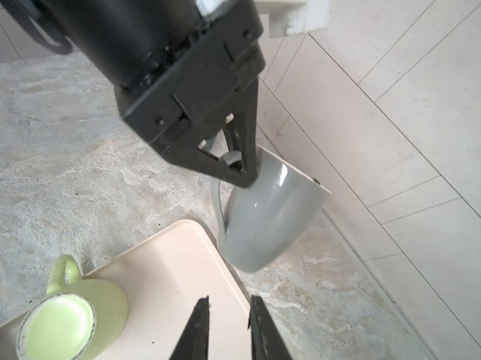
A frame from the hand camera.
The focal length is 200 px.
If you want to line up with the green mug, is it a left or a right move?
A. left
B. right
=> A
I'm aiming for the handle seen at (x=64, y=266): left or right from here?
A. right
B. left
=> B
Along the gripper's pointing direction, how far is the fingertip plane from the green mug?
A. 23 mm
B. 35 mm
C. 53 mm
D. 15 mm
=> C
Measure how far the green mug sits above or below the gripper's centerline in the wrist view.
A. down 92 mm
B. up 92 mm
=> A
Tell me how far into the scene the handle seen at (x=64, y=266) sits, measured from the camera.
A. 223 mm
B. 39 mm
C. 124 mm
D. 69 mm
=> A
